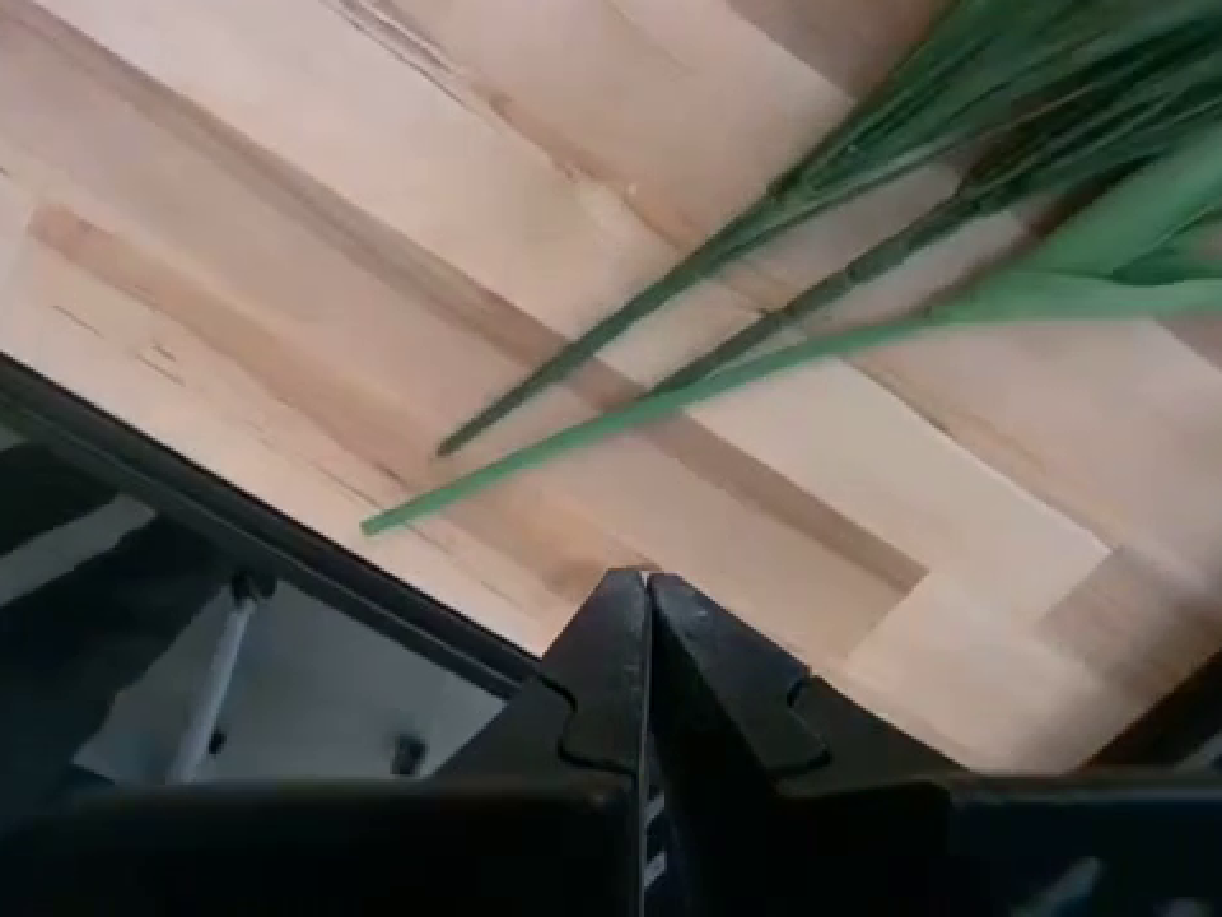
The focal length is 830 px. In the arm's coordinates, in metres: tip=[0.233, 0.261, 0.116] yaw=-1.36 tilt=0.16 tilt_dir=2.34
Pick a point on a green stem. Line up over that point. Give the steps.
Green stem: pixel (780, 360)
Where the gripper would land: (683, 332)
Offset right in the picture ≈ 0.025 m
Offset up in the picture ≈ -0.006 m
Picture right, in the arm's axes = (cos(yaw), sin(yaw)) = (cos(-1.36), sin(-1.36)) = (0.209, -0.978)
Picture up, in the arm's axes = (-sin(yaw), cos(yaw)) = (0.978, 0.209)
Move = offset right * picture right + offset up * picture up = 0.025 * (0.209, -0.978) + (-0.006) * (0.978, 0.209) = (-0.001, -0.026) m
Goal = tip + move = (0.233, 0.261) + (-0.001, -0.026) = (0.232, 0.235) m
Length of the move = sqrt((-0.001)^2 + (-0.026)^2) = 0.026 m
Lined up to begin with (within 0.02 m)? 0.026 >= 0.02, so no
